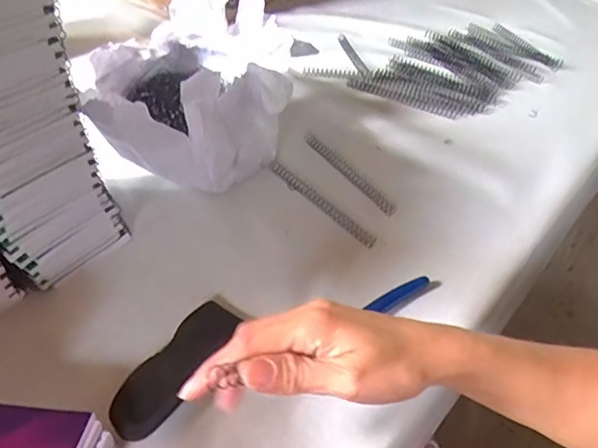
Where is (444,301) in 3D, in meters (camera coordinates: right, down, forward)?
(0.126, 0.067, 0.436)

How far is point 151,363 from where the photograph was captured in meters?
0.389

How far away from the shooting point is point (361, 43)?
81.5 centimetres

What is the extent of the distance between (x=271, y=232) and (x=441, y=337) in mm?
249

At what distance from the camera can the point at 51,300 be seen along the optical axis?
452 millimetres

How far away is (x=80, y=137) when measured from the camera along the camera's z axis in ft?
1.382

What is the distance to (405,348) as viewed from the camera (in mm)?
272

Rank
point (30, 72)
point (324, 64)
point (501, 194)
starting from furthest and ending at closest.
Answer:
point (324, 64) > point (501, 194) > point (30, 72)

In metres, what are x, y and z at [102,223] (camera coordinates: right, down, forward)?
(-0.177, 0.000, 0.479)

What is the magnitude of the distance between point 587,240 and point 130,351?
149.4cm

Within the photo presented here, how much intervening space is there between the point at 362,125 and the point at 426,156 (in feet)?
0.293

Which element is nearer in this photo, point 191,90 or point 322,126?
point 191,90

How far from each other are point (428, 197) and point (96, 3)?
2.307ft

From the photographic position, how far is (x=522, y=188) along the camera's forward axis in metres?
0.552

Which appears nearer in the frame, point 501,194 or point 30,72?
point 30,72

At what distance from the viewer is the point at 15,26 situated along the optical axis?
34.1cm

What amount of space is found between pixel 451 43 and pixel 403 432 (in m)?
0.632

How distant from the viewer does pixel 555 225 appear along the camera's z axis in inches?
19.06

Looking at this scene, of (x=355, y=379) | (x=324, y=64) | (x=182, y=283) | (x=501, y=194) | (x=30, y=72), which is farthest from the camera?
(x=324, y=64)

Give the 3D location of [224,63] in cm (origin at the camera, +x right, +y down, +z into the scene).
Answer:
(-8.9, -19.2, 62.7)

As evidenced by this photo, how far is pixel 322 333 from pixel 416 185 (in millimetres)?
312

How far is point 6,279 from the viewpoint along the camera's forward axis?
0.437 meters

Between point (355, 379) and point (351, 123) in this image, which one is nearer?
point (355, 379)
